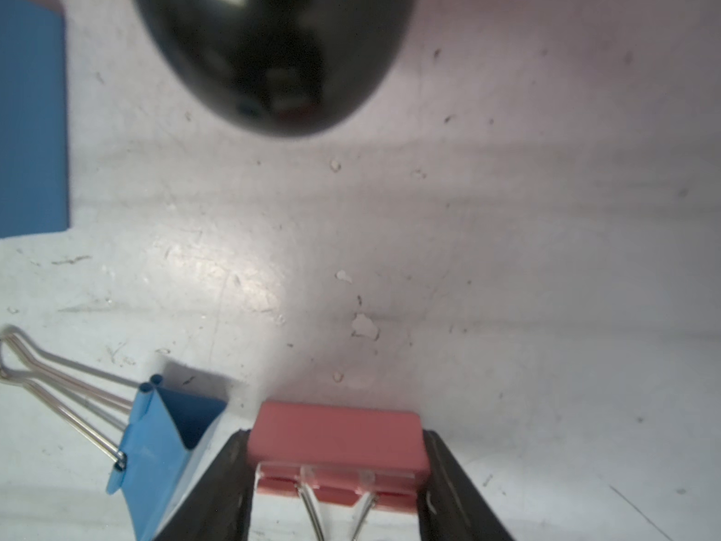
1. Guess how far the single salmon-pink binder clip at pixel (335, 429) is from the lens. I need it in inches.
3.5
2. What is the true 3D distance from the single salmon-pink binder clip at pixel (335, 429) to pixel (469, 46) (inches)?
3.7
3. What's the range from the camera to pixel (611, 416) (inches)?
3.8
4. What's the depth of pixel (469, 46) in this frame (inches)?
2.7
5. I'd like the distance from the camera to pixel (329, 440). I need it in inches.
3.4
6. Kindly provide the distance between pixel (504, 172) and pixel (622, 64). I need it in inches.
1.1
